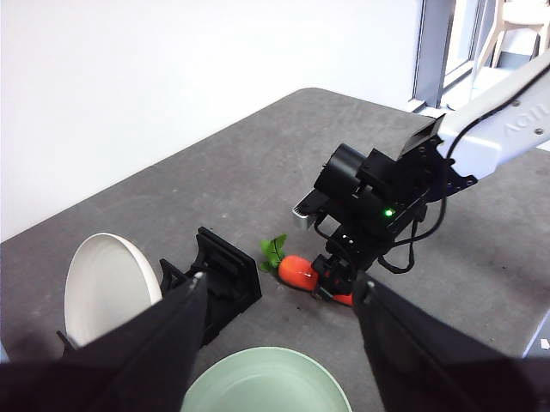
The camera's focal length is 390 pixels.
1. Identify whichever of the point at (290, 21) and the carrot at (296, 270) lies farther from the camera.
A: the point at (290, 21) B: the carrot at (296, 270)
A
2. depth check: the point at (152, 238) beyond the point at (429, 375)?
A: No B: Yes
B
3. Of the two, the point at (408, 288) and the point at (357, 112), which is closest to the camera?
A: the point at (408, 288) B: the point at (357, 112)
A
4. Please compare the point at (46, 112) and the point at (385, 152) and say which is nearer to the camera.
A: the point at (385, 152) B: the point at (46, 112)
B
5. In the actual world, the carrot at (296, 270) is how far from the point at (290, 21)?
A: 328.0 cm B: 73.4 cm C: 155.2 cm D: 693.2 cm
B
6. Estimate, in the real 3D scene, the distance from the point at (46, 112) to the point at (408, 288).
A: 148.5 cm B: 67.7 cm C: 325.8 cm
B
